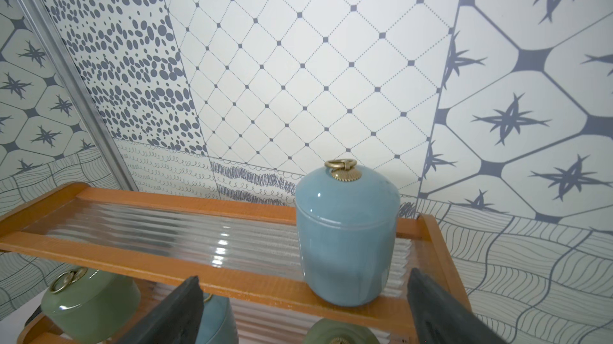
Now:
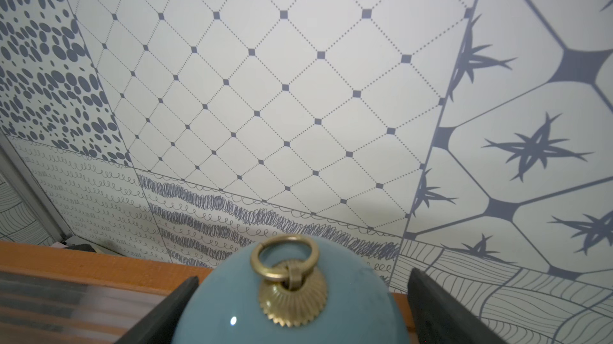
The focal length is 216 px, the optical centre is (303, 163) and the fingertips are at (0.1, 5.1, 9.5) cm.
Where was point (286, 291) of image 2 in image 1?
[343, 171]
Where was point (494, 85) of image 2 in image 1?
[474, 76]
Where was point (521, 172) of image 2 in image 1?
[502, 138]
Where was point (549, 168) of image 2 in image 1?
[522, 133]
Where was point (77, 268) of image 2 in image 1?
[203, 206]
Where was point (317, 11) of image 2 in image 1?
[348, 36]
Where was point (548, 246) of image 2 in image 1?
[531, 196]
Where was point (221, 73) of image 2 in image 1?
[279, 81]
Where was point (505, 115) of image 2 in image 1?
[485, 97]
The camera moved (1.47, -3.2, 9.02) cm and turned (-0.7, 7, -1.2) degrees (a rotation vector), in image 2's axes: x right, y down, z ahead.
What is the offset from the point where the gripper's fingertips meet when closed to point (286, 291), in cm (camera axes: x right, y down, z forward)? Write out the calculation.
Match in image 1: (343, 171)
Lens distortion: small
Without the rotation = (343, 171) rotated by (0.7, -7, 1.2) degrees = (316, 169)
Disparity in y = 169 − 291 = -122 px
Pixels from centre = 169 − 163 = 6 px
Depth = (focal length × move down − pixels from centre × move ahead) ÷ disparity = (216 × (-3.2) − 6 × 9.02) ÷ (-122) = (-691.2 − 54.12) ÷ (-122) = -745.32 ÷ (-122) = 6.1 cm
Right of the camera ≈ -0.5 cm
Down from the camera ≈ 3.4 cm
From the fingertips = (right, down, depth) − fingertips = (-0.5, 3.4, 6.1) − (0.1, 5.1, 9.5) = (-0.6, -1.7, -3.4) cm
Would closing now pinch that exact spot? no
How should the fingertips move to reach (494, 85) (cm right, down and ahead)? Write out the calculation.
Match in image 1: (474, 76)
Lens distortion: small
Without the rotation = (474, 76) rotated by (0.7, -7, 1.2) degrees = (437, 83)
Disparity in x = 437 − 494 = -57 px
Pixels from centre = 437 − 303 = 134 px
Depth = (focal length × move right − pixels from centre × move ahead) ÷ disparity = (216 × 1.47 − 134 × 9.02) ÷ (-57) = (317.52 − 1208.68) ÷ (-57) = -891.16 ÷ (-57) = 15.6 cm
Right of the camera ≈ 13.8 cm
Down from the camera ≈ -5.3 cm
From the fingertips = (right, down, depth) − fingertips = (13.8, -5.3, 15.6) − (0.1, 5.1, 9.5) = (13.7, -10.4, 6.1) cm
Would closing now pinch that exact spot? no
